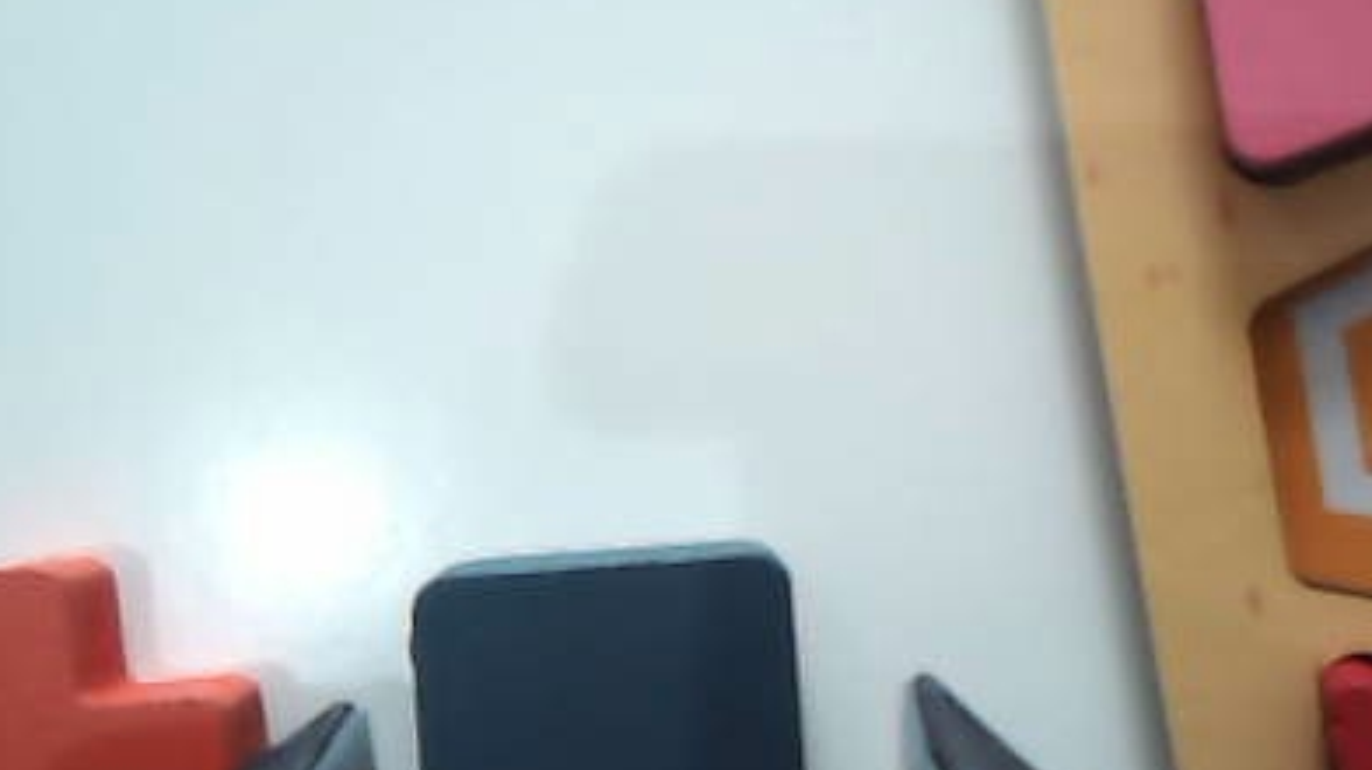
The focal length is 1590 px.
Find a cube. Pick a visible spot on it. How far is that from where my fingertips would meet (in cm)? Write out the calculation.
Where the fingertips would meet: at (632, 736), depth ≈ 13.7 cm
Cube: at (610, 747), depth ≈ 13.4 cm
Forward = object depth - fingertip depth = 13.4 - 13.7 = -0.3 cm
Right of the fingertips ≈ -0.2 cm
Down from the fingertips ≈ 0.0 cm
Total distance = sqrt(forward^2 + right^2 + down^2) = sqrt((-0.3)^2 + (-0.2)^2 + 0.0^2) = 0.4 cm
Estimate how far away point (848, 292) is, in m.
0.143
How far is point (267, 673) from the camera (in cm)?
14.6
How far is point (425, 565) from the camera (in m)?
0.145
